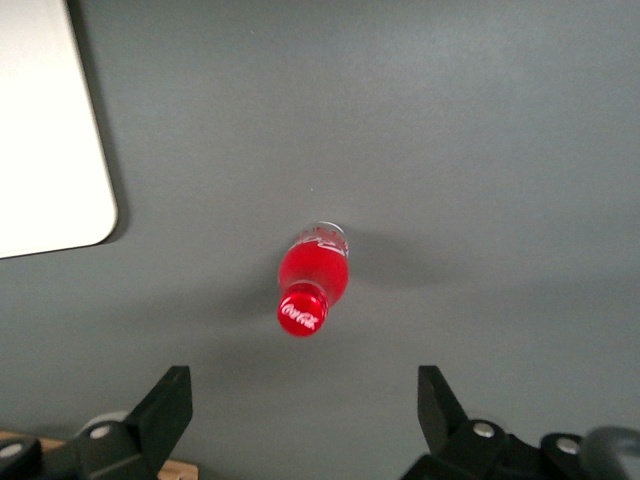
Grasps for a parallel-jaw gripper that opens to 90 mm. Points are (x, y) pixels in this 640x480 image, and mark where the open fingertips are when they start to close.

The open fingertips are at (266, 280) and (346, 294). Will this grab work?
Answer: Yes

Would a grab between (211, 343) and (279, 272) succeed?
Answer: No

